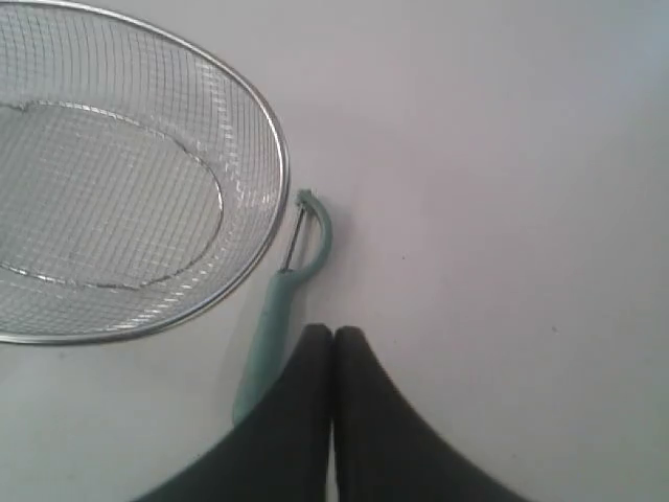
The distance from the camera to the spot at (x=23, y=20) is 343 millimeters.
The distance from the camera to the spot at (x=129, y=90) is 373 millimeters.
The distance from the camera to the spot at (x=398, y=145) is 385 millimeters.
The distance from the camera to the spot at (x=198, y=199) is 358 millimeters.
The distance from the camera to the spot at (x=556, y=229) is 365 millimeters.
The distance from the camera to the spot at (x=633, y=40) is 430 millimeters.
